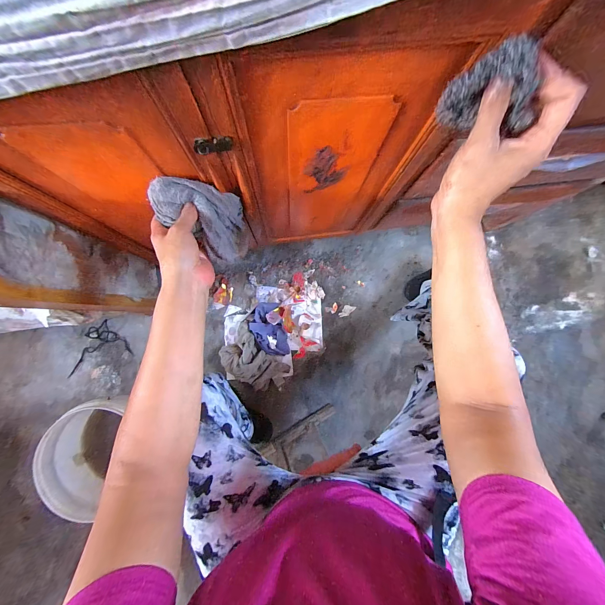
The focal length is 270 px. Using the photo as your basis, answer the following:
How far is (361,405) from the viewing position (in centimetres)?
84.6

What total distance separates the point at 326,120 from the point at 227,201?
0.171m

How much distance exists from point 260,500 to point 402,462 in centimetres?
24.2

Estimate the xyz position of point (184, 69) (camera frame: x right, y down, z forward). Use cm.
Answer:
(-9.4, -18.7, 21.2)

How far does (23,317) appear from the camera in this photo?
1.843 ft

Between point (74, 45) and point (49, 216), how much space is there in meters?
0.383

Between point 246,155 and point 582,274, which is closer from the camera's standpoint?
point 246,155

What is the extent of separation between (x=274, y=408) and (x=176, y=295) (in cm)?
60.7

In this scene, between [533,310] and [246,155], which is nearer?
[246,155]

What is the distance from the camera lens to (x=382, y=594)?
210 mm

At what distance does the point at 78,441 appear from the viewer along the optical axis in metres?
0.668

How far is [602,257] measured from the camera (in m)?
0.892

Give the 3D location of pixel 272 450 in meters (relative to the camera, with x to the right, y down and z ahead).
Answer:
(-0.090, 0.448, 0.803)

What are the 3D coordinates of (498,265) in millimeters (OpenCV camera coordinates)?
(662, -126, 896)

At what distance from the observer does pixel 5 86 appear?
19.9 cm

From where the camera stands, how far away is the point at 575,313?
0.878 m

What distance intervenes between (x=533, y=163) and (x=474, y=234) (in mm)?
74

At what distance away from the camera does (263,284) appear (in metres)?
0.870

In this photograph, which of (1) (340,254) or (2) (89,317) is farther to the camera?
(1) (340,254)

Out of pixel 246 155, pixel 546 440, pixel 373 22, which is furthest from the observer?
pixel 546 440

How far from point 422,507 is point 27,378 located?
1118mm

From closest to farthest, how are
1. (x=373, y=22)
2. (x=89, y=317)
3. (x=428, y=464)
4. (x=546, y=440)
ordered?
1. (x=373, y=22)
2. (x=428, y=464)
3. (x=89, y=317)
4. (x=546, y=440)

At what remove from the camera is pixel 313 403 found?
2.765 feet
